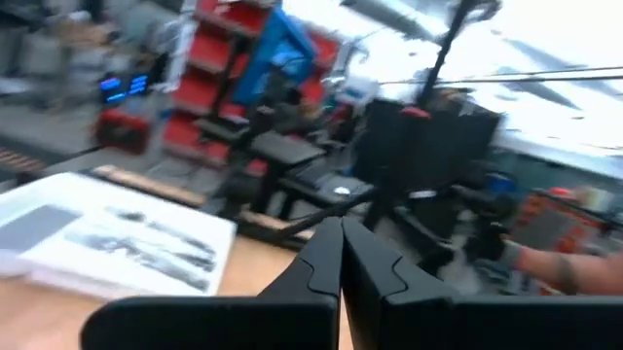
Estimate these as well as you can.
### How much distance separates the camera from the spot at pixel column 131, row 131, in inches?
132.2 in

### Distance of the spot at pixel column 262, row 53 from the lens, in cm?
136.7 cm

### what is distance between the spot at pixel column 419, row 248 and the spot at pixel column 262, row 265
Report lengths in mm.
473 mm

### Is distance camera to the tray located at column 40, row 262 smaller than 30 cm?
no

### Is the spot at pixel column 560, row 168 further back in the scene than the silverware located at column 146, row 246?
yes

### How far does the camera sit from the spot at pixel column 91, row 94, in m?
4.113 m

